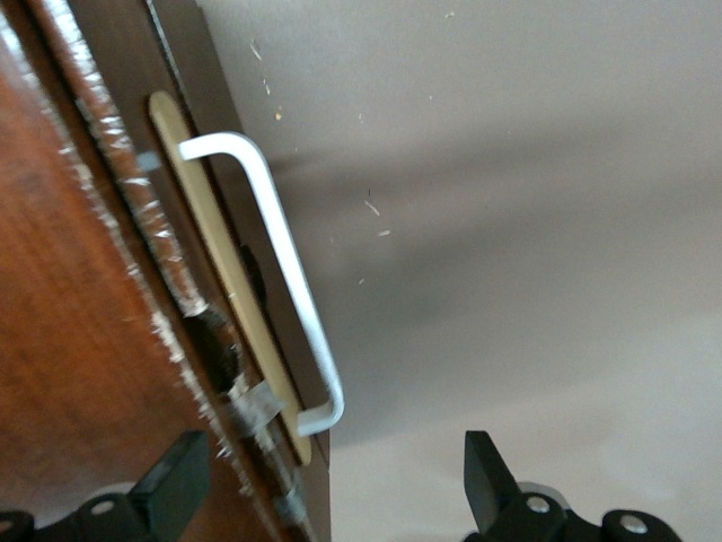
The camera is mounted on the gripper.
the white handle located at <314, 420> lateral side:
left
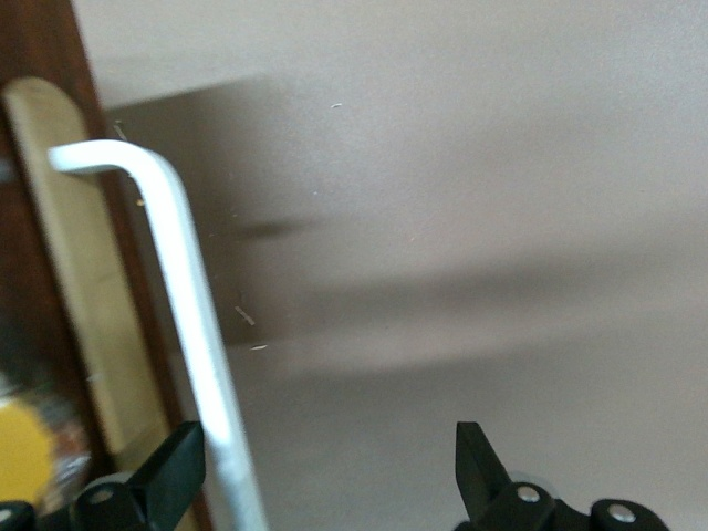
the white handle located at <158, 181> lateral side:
left
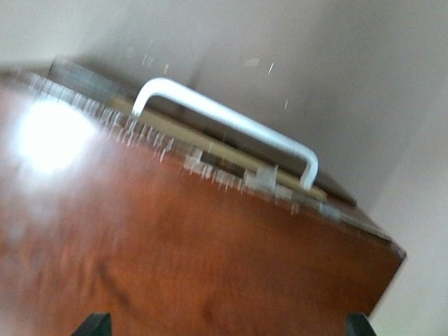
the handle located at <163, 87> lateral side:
left
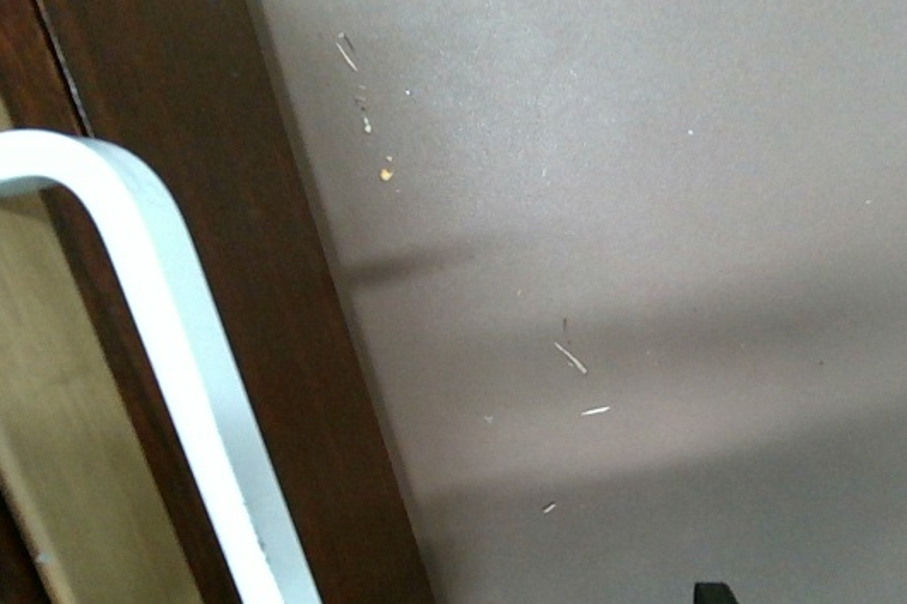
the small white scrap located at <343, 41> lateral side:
left
